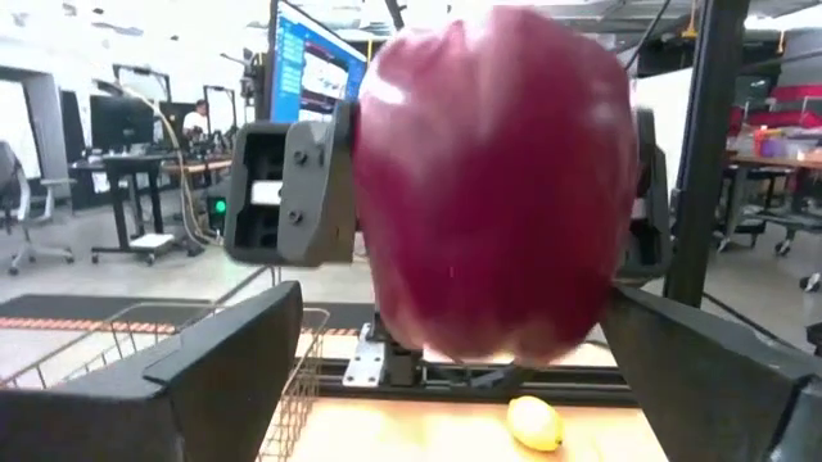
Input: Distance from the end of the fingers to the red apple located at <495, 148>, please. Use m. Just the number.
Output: 0.048
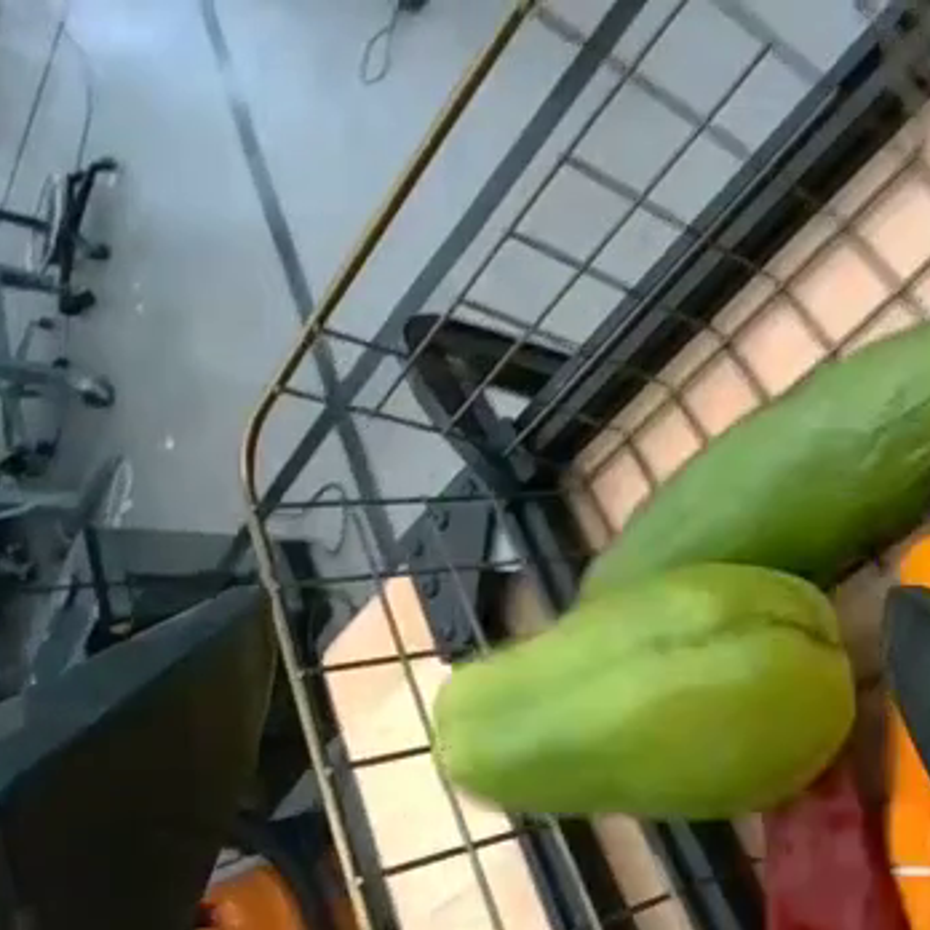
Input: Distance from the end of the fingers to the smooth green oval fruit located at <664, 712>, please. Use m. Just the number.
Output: 0.106
